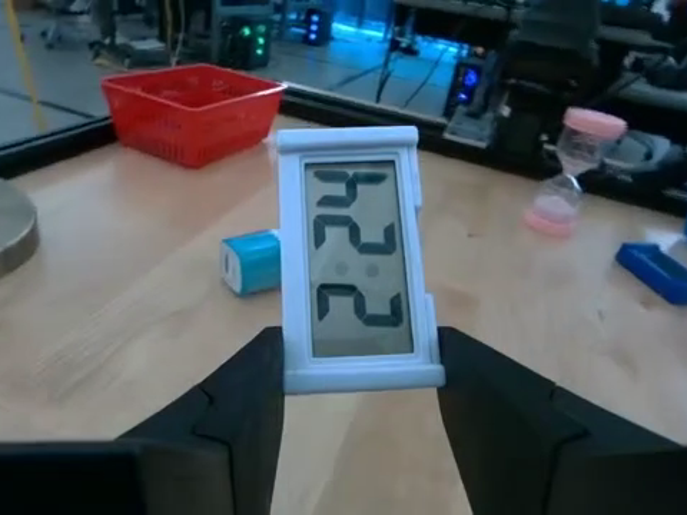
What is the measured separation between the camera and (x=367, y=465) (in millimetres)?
183

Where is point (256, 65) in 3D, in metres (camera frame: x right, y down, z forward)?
(-0.802, -1.768, 4.221)

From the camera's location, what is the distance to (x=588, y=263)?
1.220 feet

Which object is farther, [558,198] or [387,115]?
[387,115]

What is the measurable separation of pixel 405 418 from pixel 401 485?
0.112 feet

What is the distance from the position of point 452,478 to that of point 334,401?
0.191 feet

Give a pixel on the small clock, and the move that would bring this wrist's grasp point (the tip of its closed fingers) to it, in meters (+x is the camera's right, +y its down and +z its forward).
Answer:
(358,271), offset (0.000, -0.017, -0.005)

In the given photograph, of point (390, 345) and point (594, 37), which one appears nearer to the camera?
point (390, 345)

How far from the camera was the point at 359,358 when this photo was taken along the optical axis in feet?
0.327

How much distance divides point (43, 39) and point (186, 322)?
16.674ft

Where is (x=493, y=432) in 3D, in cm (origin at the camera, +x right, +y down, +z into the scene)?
(2.5, 2.9, 7.7)

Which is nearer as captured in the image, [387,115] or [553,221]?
[553,221]

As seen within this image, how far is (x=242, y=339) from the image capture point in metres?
0.232

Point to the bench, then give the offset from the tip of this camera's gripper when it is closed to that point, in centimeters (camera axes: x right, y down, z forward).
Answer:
(67, 356), offset (-12.8, 2.5, 9.1)

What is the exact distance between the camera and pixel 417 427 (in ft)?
0.673

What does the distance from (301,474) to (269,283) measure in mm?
116

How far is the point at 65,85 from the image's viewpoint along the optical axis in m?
3.179

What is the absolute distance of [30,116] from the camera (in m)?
2.557

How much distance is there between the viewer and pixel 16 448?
0.033 meters
